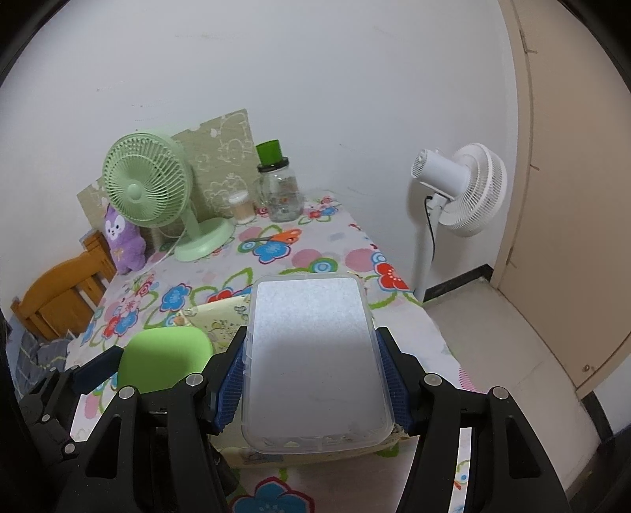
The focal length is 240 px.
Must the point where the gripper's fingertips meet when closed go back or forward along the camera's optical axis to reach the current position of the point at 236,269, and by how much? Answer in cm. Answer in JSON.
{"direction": "forward", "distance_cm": 32.1}

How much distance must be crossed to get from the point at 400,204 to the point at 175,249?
0.71 meters

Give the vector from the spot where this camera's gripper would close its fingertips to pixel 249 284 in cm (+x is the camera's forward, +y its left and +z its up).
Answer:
(27.7, 11.1, 1.2)

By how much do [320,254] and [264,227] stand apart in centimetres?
19.3

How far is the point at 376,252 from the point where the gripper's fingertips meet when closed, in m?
0.31

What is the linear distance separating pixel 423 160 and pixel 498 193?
217mm

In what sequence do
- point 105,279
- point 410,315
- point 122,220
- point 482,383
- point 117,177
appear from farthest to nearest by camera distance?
point 482,383 > point 105,279 > point 122,220 > point 117,177 > point 410,315

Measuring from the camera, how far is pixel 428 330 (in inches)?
10.59

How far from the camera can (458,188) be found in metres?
0.55

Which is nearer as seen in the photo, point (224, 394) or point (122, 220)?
point (224, 394)

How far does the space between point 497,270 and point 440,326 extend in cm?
47.2

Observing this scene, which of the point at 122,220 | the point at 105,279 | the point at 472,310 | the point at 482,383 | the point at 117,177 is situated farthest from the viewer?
the point at 472,310

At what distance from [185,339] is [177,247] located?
49.4cm

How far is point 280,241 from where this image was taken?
19.48 inches

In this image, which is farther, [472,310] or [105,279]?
[472,310]

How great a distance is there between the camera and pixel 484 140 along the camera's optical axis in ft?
2.20

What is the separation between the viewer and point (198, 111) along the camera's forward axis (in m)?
0.47

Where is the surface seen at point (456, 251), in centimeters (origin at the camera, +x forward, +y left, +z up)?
(102.4, -68.7, 9.1)

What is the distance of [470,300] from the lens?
1106mm

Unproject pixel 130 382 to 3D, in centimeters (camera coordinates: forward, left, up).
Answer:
(12.1, 12.9, -7.8)

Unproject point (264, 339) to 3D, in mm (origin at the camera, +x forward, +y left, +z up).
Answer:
(98, 21, -29)

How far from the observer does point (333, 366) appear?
9.1 cm

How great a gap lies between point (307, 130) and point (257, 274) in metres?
0.42

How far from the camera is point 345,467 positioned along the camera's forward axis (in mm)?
171

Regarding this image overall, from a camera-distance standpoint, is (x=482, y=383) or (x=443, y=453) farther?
(x=482, y=383)

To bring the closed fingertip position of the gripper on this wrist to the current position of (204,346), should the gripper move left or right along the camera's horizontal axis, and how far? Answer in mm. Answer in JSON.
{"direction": "left", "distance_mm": 70}

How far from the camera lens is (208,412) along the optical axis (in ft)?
0.21
